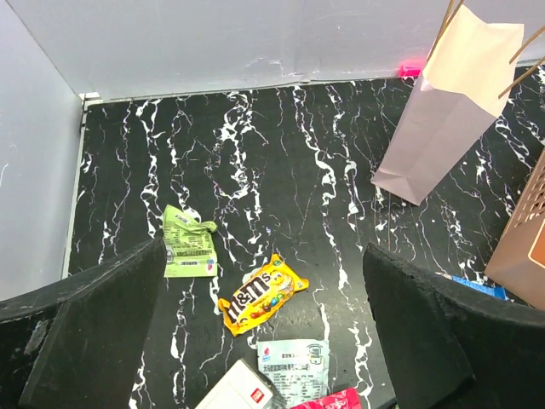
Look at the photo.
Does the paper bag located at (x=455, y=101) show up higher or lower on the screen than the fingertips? The paper bag located at (x=455, y=101) is higher in the picture.
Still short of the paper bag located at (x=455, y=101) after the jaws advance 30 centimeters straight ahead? No
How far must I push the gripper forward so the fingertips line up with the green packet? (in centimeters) 16.3 centimeters or so.
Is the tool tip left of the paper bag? Yes
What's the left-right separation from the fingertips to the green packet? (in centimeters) Close to 10.3 centimeters to the left.
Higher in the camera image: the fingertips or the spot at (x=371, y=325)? The fingertips are higher in the camera image.
